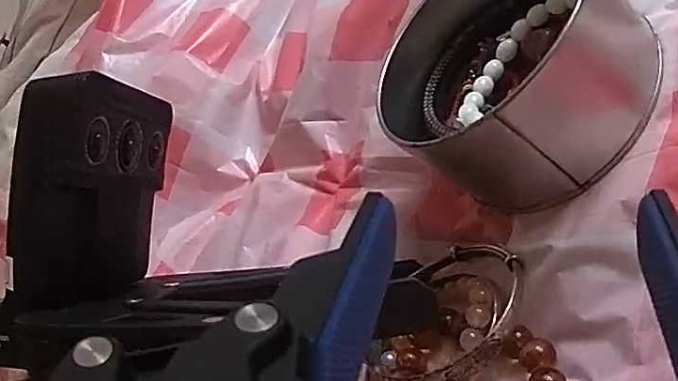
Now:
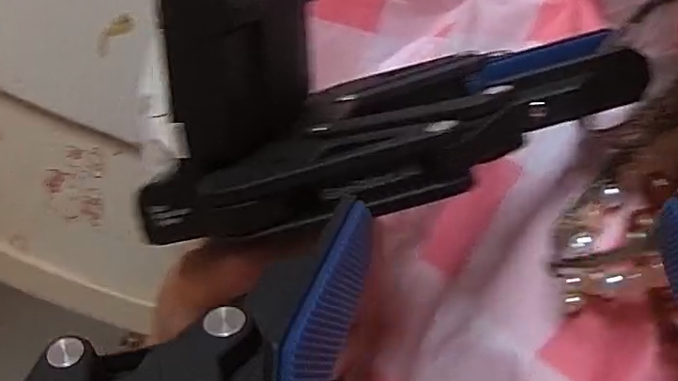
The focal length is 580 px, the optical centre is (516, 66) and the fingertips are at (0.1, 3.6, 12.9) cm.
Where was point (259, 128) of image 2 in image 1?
[86, 284]
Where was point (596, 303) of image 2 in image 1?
out of view
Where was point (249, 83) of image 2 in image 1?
[78, 241]
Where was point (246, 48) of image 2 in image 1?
[78, 209]
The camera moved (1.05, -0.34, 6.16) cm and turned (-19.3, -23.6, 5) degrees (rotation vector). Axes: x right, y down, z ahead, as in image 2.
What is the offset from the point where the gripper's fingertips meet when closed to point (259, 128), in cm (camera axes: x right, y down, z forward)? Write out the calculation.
In image 1: (86, 284)
Lens distortion: too large to triangulate
Depth by eye: about 16.8 cm
Right of the camera: about -8.0 cm
Down from the camera: about 1.9 cm
From the fingertips = (right, down, depth) - fingertips = (-8.0, 1.9, 16.8) - (0.1, 3.6, 12.9) = (-8.1, -1.7, 3.9) cm
Would closing now pinch that exact spot? no
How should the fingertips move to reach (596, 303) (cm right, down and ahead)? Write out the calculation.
In image 1: out of view, so can't triangulate
Depth by eye: about 15.8 cm
Right of the camera: about 2.3 cm
Down from the camera: about 6.9 cm
From the fingertips = (right, down, depth) - fingertips = (2.3, 6.9, 15.8) - (0.1, 3.6, 12.9) = (2.2, 3.3, 2.9) cm
Would closing now pinch that exact spot? no
